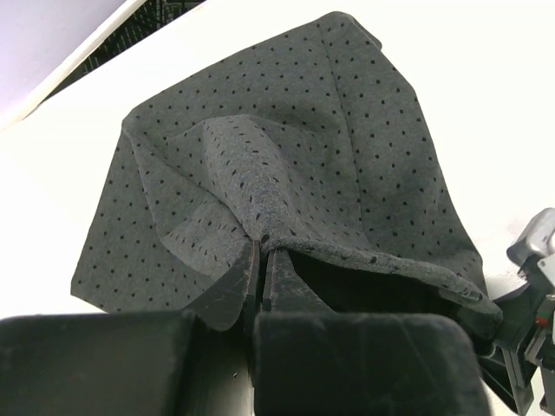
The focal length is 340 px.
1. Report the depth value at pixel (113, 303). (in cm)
Around 36.1 centimetres.
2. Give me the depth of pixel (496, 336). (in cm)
The depth is 24.9 centimetres.
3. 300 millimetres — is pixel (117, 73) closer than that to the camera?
No.
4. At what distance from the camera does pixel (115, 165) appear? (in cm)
About 38.4 centimetres.
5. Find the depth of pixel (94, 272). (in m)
0.372 metres.
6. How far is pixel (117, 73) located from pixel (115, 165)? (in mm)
120 millimetres
